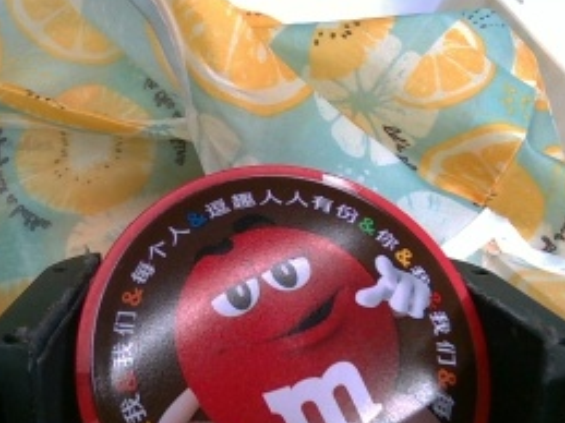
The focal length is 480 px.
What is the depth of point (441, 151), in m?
0.138
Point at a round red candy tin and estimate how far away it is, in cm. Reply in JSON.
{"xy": [282, 358], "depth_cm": 6.3}
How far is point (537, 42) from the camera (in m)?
0.151
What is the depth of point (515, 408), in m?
0.070
